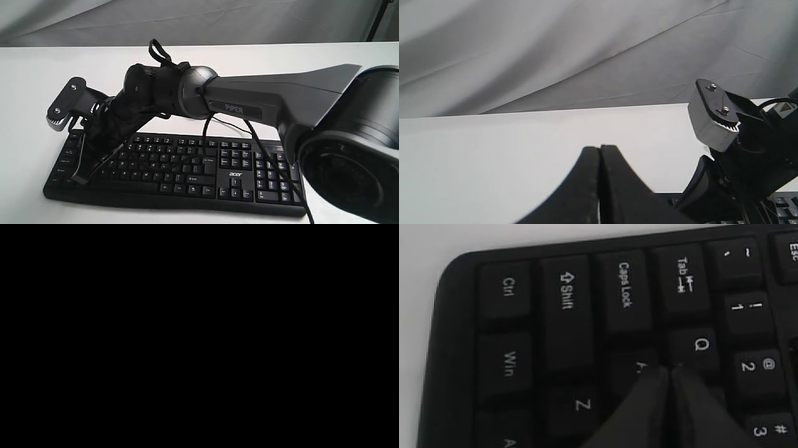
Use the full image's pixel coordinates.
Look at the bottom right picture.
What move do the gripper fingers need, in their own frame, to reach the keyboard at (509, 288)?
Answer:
Left: 4.9 cm / up: 2.2 cm / forward: 4.2 cm.
